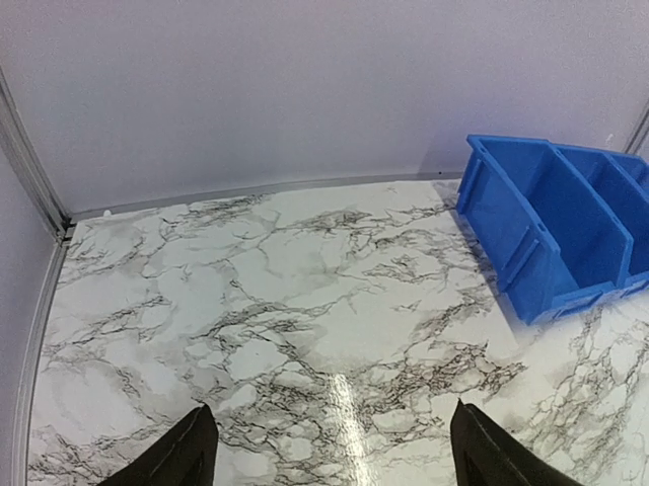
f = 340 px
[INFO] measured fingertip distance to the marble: 26.4 centimeters
